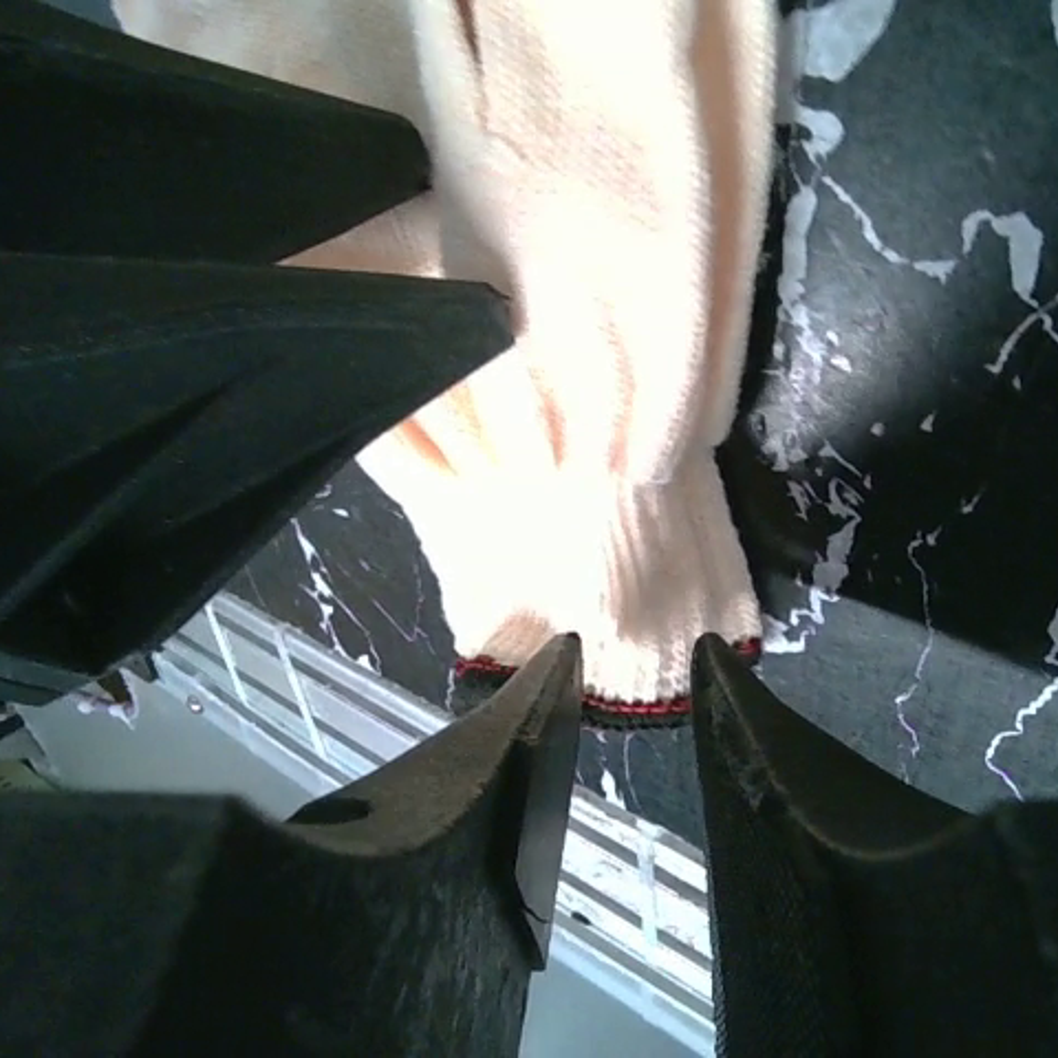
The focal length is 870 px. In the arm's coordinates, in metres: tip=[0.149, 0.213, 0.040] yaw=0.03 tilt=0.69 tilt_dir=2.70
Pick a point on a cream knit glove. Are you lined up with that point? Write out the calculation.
Cream knit glove: pixel (598, 133)
Going straight down, the gripper lands at: (647, 643)
Offset right in the image ~ -0.014 m
Offset up in the image ~ 0.079 m
Image right, in the arm's axes = (cos(yaw), sin(yaw)) = (cos(0.03), sin(0.03)) = (1.000, 0.030)
Image up, in the arm's axes = (-sin(yaw), cos(yaw)) = (-0.030, 1.000)
Move = offset right * image right + offset up * image up = -0.014 * (1.000, 0.030) + 0.079 * (-0.030, 1.000) = (-0.016, 0.079) m
Target = tip + move = (0.149, 0.213) + (-0.016, 0.079) = (0.133, 0.292) m
Distance to move = sqrt((-0.016)**2 + 0.079**2) = 0.081 m
Lined up (within 0.02 m)? 0.081 >= 0.02, so no
